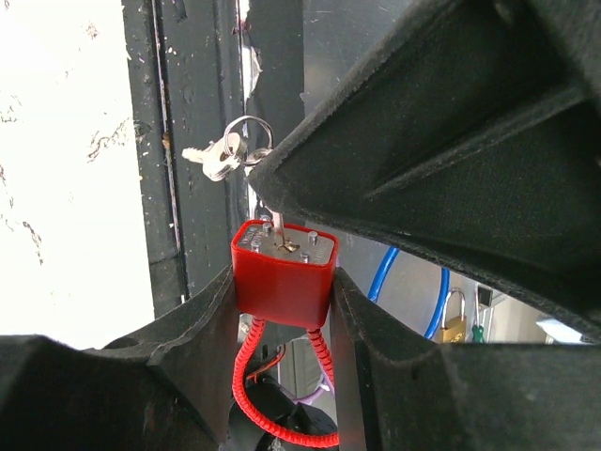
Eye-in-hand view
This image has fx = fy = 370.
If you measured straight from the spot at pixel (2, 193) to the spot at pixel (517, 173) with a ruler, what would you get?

26.8 cm.

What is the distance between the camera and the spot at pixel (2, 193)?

21.9 cm.

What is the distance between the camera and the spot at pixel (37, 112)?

22.1 cm.

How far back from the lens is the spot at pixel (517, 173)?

6.7 cm.

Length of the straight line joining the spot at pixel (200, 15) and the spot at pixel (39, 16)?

10.2 cm.

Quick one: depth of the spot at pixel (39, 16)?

21.3 cm.

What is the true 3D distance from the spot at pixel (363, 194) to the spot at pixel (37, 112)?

23.0 cm.

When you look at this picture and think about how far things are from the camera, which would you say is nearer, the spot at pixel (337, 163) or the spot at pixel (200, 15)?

The spot at pixel (337, 163).

